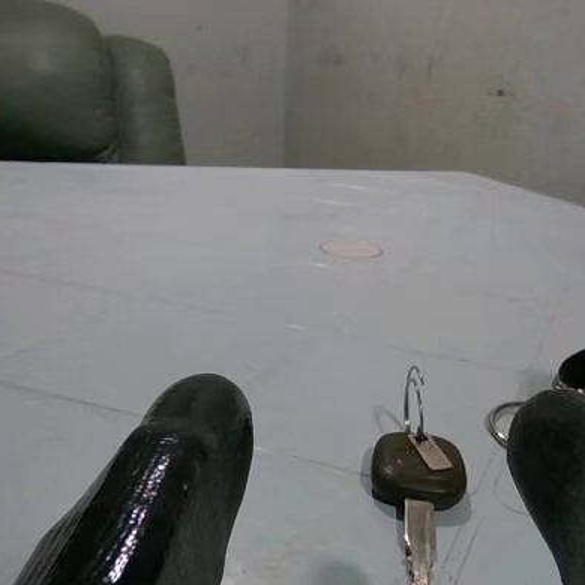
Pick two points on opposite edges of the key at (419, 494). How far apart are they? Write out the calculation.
Real span ~ 2.8 cm
Endpoints: (390, 503), (465, 481)
Apparent span = sqrt((465 - 390)**2 + (503 - 481)**2) = 78 px
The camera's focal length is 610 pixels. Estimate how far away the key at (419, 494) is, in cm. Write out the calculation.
Depth = focal length * real span / apparent span = 610 * 2.8 / 78 = 21.9 cm
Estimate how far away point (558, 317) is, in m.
0.394
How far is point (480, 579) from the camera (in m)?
0.184
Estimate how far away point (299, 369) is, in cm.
29.6
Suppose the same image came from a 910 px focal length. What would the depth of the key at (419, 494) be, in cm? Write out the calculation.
Depth = focal length * real span / apparent span = 910 * 2.8 / 78 = 32.7 cm
